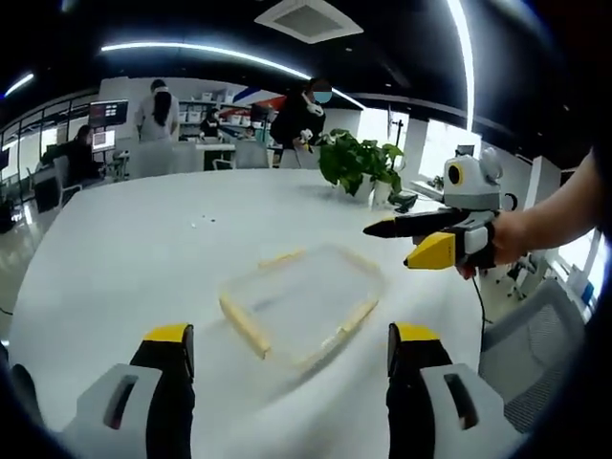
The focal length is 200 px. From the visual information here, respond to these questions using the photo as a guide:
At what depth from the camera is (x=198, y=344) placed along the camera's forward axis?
0.560 ft

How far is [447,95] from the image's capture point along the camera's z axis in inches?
122.66

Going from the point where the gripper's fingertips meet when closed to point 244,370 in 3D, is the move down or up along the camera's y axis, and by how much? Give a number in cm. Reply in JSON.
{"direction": "down", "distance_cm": 8.4}

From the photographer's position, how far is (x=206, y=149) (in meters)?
2.573

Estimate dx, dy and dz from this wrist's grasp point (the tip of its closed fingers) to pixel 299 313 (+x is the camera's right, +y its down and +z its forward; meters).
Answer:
(0.002, 0.053, 0.120)

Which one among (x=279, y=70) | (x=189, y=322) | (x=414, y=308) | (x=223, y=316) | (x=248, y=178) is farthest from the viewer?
(x=279, y=70)

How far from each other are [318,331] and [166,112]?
2.532 m

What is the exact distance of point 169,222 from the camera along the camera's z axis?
0.397 metres

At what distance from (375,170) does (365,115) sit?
5.971 metres

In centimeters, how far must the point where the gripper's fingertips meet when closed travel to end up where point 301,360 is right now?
10.0

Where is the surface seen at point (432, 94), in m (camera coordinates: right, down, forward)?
(3.375, -3.499, 3.406)

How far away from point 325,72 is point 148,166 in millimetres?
5109

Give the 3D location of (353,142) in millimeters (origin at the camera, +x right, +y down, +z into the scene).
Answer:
(205, -346, 708)

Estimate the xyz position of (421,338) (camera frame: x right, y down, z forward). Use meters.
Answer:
(0.063, 0.055, 0.080)

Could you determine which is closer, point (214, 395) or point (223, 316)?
point (214, 395)

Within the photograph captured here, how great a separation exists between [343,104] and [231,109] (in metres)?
3.480

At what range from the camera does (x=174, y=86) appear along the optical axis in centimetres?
344.4

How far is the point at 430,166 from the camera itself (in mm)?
4672

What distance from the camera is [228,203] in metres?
0.559

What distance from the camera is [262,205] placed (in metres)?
0.583

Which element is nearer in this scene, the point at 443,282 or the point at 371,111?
the point at 443,282

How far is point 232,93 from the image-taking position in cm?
459.8

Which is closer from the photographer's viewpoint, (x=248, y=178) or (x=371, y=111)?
(x=248, y=178)

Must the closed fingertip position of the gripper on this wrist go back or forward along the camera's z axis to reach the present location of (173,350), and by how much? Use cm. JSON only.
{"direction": "back", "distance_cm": 5.8}

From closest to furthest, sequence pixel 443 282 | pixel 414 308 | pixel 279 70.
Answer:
pixel 414 308 < pixel 443 282 < pixel 279 70

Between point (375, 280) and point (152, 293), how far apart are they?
353mm

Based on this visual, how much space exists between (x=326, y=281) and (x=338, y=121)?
6699mm
